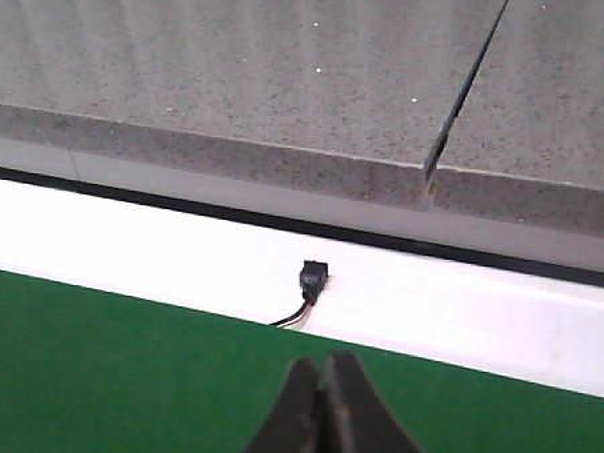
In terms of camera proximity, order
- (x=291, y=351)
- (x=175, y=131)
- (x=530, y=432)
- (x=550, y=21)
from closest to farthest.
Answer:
(x=530, y=432) < (x=291, y=351) < (x=175, y=131) < (x=550, y=21)

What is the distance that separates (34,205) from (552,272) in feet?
1.61

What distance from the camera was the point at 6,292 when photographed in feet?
1.49

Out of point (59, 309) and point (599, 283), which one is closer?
point (59, 309)

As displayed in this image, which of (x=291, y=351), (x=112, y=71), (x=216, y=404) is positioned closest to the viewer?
(x=216, y=404)

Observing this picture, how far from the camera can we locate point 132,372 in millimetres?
389

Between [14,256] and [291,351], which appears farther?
[14,256]

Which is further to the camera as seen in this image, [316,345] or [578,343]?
[578,343]

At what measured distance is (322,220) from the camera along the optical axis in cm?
58.4

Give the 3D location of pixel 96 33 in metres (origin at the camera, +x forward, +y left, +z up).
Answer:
(0.763, 0.235, 0.221)

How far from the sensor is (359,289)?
0.53 metres

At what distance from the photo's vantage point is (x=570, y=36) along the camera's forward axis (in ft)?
2.25

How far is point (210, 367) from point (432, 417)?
13.1cm

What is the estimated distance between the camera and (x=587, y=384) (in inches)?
17.39

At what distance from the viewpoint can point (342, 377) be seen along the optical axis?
10.3 cm

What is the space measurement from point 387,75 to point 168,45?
249mm

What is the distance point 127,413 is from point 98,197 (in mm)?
344

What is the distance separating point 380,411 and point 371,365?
0.963 ft

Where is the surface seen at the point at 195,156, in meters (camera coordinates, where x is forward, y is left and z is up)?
(0.578, 0.093, 0.061)

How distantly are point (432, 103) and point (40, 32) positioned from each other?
473mm

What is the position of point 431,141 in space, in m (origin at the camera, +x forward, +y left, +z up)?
(0.527, -0.104, 0.068)

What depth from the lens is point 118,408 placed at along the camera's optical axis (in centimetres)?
36.8

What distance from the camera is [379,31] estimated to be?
0.73 m
